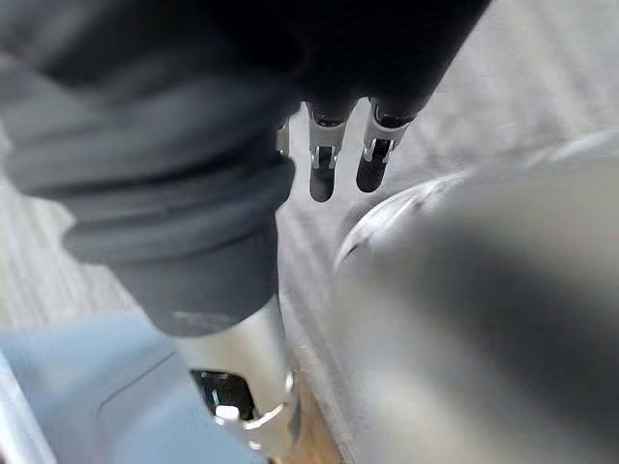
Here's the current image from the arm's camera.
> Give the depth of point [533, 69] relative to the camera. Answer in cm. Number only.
42.7
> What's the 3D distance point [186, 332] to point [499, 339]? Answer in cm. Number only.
15.5
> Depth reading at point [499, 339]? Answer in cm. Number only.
15.1
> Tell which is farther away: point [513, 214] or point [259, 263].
point [513, 214]
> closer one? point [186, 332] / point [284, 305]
point [186, 332]
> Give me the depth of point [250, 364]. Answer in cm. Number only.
7.9
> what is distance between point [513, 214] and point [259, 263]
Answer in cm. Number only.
16.9
